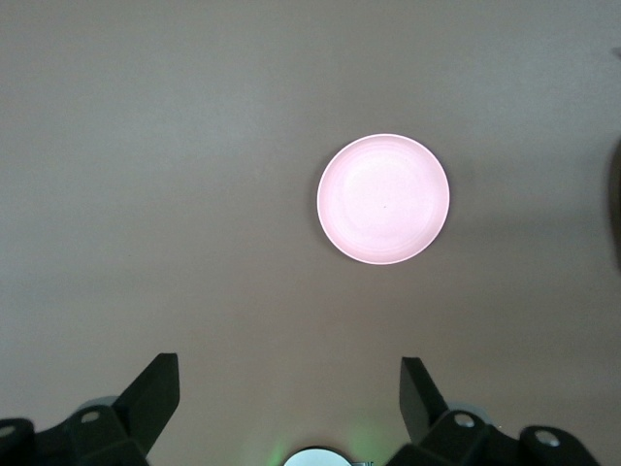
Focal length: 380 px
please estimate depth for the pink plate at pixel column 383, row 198 around 23.1 inches
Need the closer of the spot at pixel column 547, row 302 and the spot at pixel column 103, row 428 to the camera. the spot at pixel column 103, row 428
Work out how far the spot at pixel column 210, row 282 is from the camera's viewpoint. around 25.3 inches
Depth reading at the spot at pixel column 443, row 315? around 24.9 inches
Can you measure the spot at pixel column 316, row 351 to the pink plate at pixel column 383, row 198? around 11.5 inches
